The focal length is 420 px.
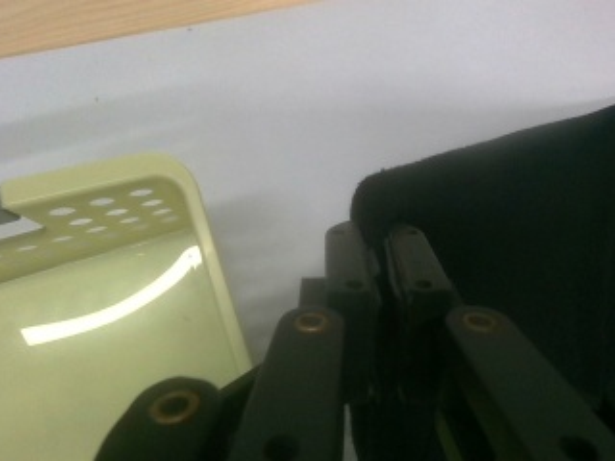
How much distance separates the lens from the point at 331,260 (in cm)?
9.3

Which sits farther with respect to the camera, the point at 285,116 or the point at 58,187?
the point at 285,116

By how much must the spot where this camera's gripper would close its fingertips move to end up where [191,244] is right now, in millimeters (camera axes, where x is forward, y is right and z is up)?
(125, -81, -1)

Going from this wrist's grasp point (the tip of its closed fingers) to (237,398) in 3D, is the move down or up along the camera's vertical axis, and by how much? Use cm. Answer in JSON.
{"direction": "down", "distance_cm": 1.8}

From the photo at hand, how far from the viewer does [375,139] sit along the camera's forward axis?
258 mm

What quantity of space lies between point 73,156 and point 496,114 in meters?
0.260

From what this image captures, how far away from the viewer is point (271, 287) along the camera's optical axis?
0.787 feet

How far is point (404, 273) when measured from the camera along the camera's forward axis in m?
0.085

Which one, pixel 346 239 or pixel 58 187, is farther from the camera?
pixel 58 187

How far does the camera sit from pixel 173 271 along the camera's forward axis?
235 millimetres

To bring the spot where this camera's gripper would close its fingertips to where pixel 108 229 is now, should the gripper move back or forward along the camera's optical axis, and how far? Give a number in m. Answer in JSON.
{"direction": "forward", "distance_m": 0.089}

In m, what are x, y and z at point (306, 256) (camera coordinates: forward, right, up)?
(0.244, 0.000, -0.015)

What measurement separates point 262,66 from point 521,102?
17.3 centimetres

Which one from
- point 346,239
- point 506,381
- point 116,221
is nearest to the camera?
point 506,381

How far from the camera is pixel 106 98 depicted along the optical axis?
24.5cm

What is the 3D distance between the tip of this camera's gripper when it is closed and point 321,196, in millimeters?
140

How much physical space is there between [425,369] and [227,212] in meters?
0.181

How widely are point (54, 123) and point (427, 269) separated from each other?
23.7 cm

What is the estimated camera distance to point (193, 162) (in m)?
0.245

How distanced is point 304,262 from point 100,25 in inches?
7.82

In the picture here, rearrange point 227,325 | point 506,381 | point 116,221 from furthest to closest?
point 116,221
point 227,325
point 506,381

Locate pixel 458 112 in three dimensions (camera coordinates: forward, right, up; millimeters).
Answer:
(267, 99, 77)

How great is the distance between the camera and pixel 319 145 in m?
0.254

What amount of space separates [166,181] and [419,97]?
0.578 ft

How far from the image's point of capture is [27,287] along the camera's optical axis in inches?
8.93

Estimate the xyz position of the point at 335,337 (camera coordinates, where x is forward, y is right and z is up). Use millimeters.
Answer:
(69, 5, -18)
